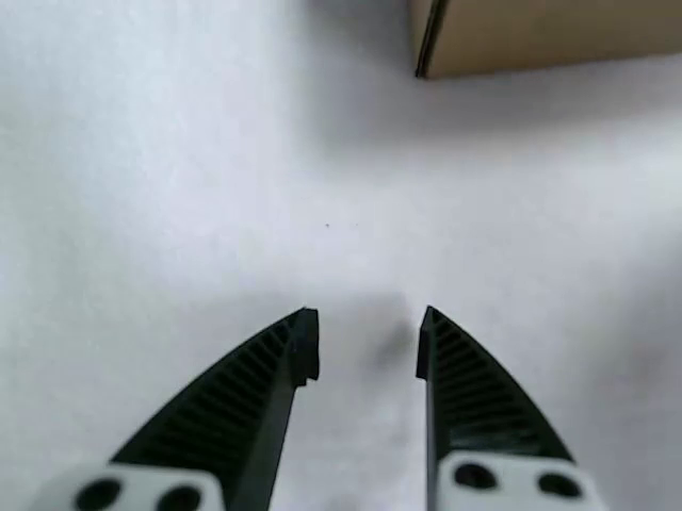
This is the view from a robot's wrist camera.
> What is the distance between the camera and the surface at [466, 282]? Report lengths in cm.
Around 13.0 centimetres.
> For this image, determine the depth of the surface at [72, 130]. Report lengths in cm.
That's 13.9 centimetres.
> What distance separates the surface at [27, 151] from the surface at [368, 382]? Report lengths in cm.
Roughly 11.7 centimetres.
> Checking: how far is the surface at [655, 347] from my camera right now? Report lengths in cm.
That's 12.7 centimetres.
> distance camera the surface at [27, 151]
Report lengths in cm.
I'd estimate 13.8 centimetres.
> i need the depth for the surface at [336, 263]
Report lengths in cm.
Estimated at 13.2 centimetres.
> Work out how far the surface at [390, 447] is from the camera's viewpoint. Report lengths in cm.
The depth is 12.7 centimetres.
